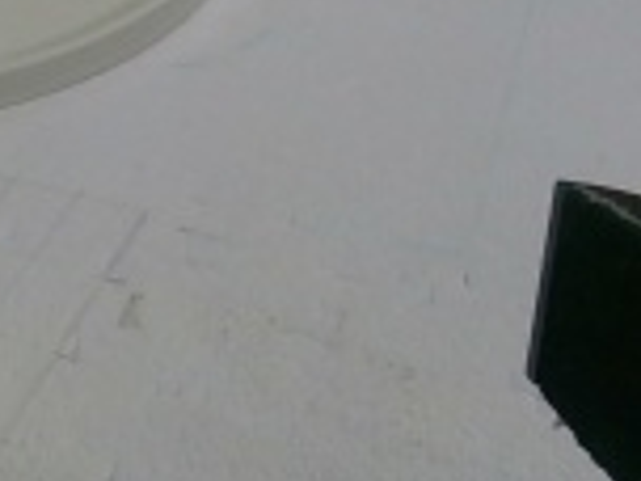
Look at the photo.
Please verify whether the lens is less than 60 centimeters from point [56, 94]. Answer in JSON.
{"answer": true}
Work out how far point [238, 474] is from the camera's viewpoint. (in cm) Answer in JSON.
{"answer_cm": 17.7}
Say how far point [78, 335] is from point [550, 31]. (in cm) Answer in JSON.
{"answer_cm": 17.1}
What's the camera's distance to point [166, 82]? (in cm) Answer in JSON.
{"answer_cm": 26.6}
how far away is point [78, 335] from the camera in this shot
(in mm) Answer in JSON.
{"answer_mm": 198}
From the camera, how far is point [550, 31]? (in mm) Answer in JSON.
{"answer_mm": 290}
